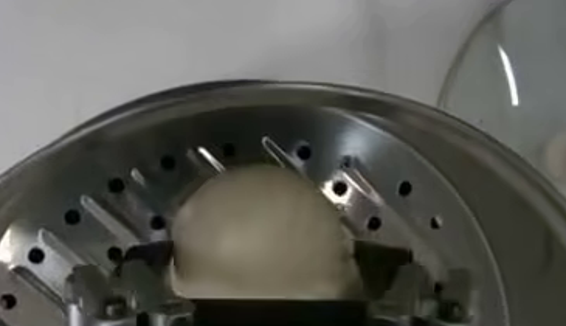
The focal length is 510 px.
Let me check the distance from the point at (532,104) to the shiny perforated steel steamer @ (48,250). Answer in a sentence.
Answer:
It's about 15.1 inches.
Let me check the distance from the point at (163,5) to the point at (498,58). Answer in a sentence.
Answer:
It's about 10.6 inches.
Let me check the distance from the point at (565,6) to the point at (115,109). Answer in a sentence.
Answer:
It's about 16.1 inches.
Let me check the distance from the point at (335,100) to the point at (479,117). Answer in a sentence.
Answer:
It's about 11.5 inches.
Give me the depth of the point at (479,117). Tell me briefly.
Answer:
16.6 inches from the camera.
